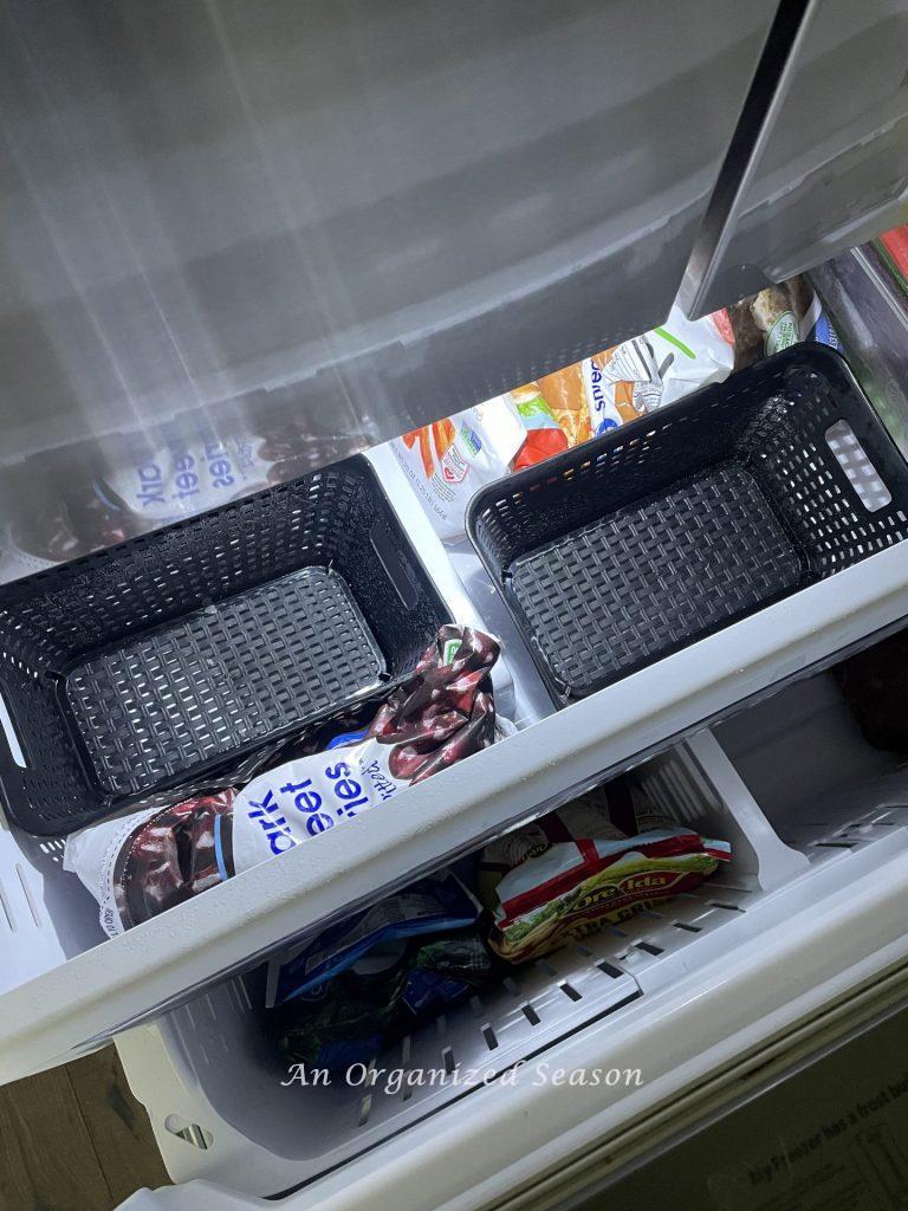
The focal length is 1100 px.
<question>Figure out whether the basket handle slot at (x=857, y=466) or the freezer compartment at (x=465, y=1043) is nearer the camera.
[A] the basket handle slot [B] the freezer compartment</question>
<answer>[B] the freezer compartment</answer>
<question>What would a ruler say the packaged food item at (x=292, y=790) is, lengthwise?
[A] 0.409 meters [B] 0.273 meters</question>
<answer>[B] 0.273 meters</answer>
